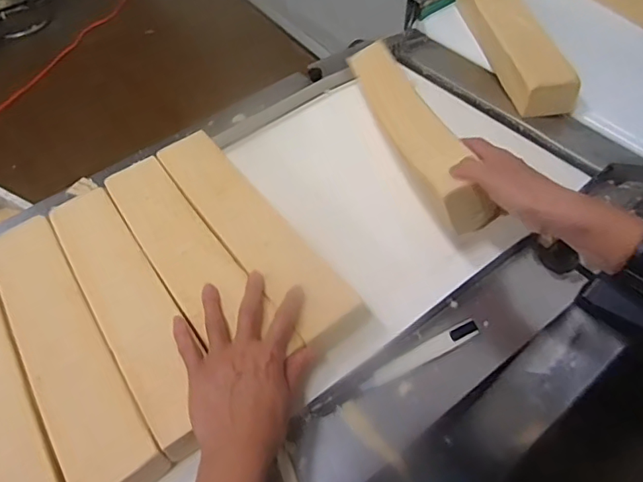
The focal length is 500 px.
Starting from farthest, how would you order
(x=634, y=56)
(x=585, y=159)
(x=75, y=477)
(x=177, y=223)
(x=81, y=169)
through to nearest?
(x=81, y=169)
(x=634, y=56)
(x=585, y=159)
(x=177, y=223)
(x=75, y=477)

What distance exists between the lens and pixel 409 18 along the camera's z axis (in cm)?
94.2

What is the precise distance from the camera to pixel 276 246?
0.591m

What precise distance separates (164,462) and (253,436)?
112mm

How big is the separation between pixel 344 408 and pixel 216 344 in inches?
5.61

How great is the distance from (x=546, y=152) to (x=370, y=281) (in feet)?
1.171

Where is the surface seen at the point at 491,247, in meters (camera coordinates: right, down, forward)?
(0.211, 0.007, 0.635)

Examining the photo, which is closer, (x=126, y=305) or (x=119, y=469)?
(x=119, y=469)

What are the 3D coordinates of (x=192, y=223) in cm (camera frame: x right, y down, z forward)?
(-15.7, -2.2, 60.3)

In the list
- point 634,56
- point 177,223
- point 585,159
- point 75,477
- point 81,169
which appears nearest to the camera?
point 75,477

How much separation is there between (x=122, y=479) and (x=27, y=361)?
0.160 m

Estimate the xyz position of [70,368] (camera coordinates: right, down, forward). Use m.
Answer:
(-0.250, 0.126, 0.501)

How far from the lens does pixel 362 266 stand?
610 mm

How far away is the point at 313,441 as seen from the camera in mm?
496

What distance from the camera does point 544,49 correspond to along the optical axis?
770 mm

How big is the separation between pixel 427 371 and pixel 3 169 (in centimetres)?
204.3

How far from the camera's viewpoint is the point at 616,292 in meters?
0.439

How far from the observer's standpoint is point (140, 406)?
47.6 centimetres

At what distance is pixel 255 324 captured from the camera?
50.5 centimetres

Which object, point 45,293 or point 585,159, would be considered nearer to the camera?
point 45,293

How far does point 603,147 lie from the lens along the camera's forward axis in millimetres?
727

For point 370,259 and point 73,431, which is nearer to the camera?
point 73,431

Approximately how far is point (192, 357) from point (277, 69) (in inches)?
101.81
